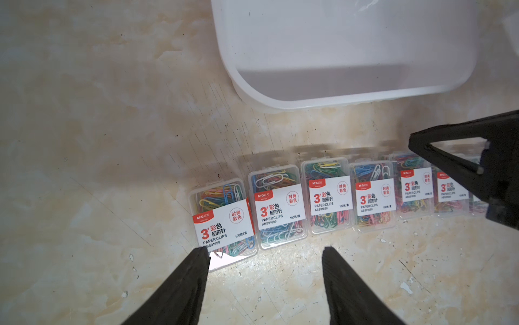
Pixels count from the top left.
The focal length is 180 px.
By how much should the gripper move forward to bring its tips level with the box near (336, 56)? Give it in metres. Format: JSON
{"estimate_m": 0.169}
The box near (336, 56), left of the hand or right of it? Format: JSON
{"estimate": "right"}
